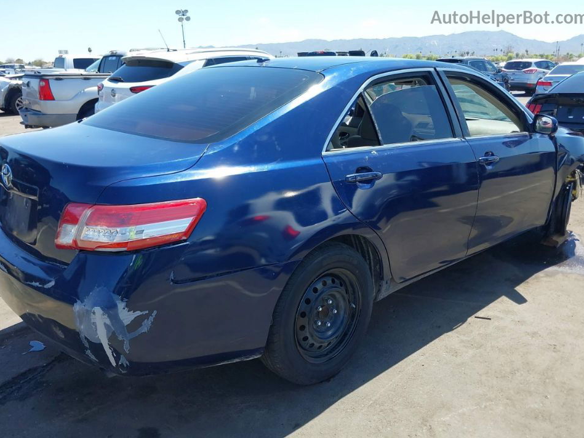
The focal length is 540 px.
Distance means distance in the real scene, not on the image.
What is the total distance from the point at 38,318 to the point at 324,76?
195 cm

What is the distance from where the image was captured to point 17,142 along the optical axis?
2865 mm

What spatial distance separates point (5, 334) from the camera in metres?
3.52

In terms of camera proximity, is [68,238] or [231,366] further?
[231,366]

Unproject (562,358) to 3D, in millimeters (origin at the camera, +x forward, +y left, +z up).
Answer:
(3301, -1663, -860)

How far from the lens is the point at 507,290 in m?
4.27

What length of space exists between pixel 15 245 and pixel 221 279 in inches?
44.3

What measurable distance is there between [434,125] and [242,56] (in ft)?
20.7

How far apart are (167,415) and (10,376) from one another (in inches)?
39.9

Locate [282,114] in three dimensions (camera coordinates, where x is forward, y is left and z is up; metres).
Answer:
(2.76, 0.05, 0.54)

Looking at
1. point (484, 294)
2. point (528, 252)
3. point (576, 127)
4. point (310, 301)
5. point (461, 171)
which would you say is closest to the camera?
point (310, 301)

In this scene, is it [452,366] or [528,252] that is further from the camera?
[528,252]

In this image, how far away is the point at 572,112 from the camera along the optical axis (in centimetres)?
741

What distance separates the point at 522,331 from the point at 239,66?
262 centimetres

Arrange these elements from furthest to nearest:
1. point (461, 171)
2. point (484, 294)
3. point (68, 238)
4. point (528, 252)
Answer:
point (528, 252) > point (484, 294) > point (461, 171) > point (68, 238)

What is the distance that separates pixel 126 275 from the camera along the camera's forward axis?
7.21ft

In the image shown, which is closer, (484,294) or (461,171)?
(461,171)

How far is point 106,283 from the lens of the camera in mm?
2205

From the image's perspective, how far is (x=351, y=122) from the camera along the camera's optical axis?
325cm

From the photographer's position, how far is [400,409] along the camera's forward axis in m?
2.83

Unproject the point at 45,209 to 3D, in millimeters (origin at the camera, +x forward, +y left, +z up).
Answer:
(2436, 1107, 43)

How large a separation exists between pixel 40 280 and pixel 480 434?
2209mm

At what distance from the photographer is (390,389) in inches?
118
